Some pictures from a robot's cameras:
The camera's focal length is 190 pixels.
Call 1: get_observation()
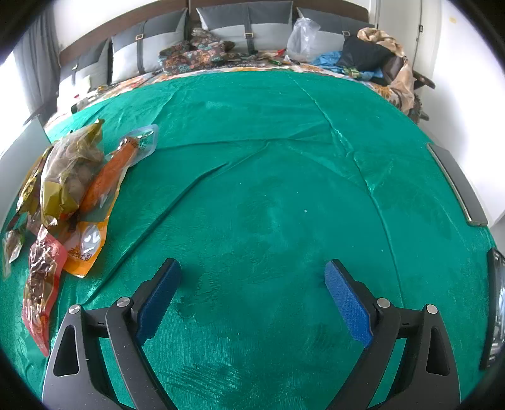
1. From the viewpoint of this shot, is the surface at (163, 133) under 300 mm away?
Yes.
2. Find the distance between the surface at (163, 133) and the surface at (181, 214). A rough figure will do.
133 mm.
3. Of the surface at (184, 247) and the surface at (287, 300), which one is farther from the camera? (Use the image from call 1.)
The surface at (184, 247).
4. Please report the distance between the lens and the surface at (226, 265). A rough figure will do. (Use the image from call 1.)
112 mm.
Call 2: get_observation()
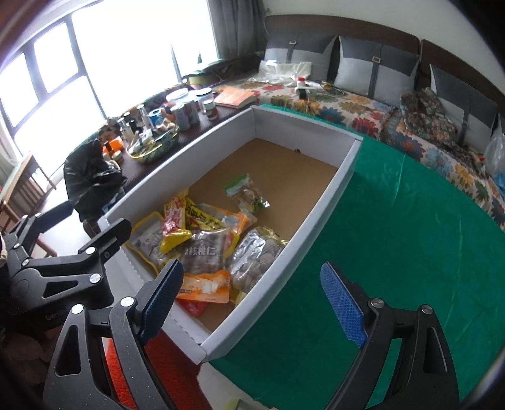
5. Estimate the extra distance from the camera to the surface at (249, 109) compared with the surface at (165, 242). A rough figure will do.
181 mm.
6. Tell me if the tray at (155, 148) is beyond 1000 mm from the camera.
No.
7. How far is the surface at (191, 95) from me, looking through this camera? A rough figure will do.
806 mm.
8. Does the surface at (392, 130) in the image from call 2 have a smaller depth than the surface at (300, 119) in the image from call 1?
No.
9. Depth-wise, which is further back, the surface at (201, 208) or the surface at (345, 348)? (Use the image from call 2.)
The surface at (201, 208).
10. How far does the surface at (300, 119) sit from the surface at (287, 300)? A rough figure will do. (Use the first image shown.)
208 mm.
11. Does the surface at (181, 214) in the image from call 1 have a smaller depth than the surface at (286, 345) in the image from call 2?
Yes.
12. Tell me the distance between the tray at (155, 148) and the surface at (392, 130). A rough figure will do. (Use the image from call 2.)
1016 mm.
